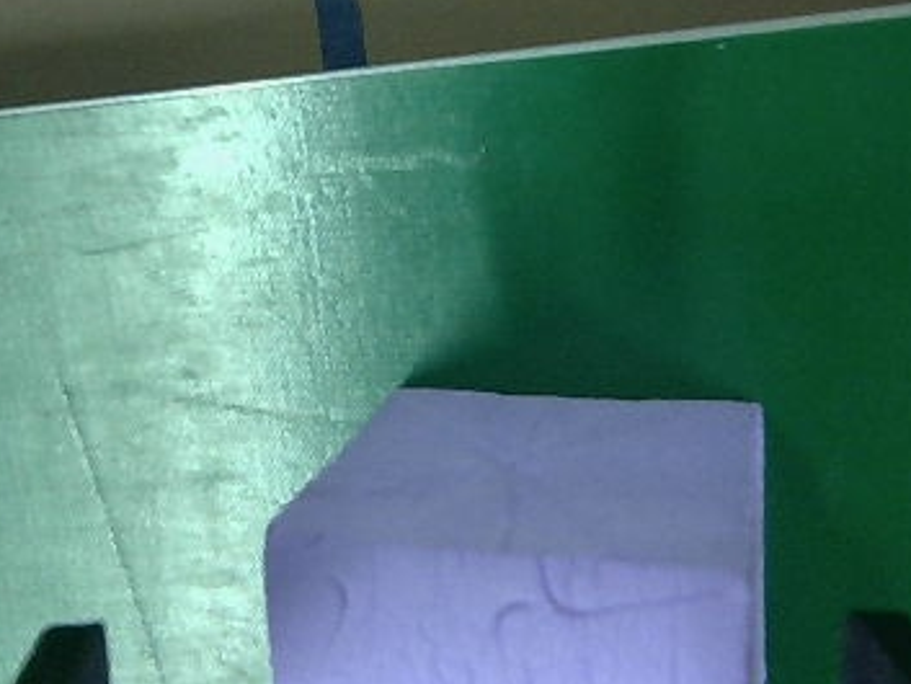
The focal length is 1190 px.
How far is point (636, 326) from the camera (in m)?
0.185
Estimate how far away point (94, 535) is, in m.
0.217
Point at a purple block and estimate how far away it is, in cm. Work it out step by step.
Position in the image: (527, 628)
Endpoints: (267, 611), (765, 611)
Span in pixels = 765 - 267 = 498 px
Physical span ~ 5.7 cm
Distance from the camera = focal length * physical span / span in pixels = 1190 * 5.7 / 498 = 13.6 cm
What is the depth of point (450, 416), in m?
0.182
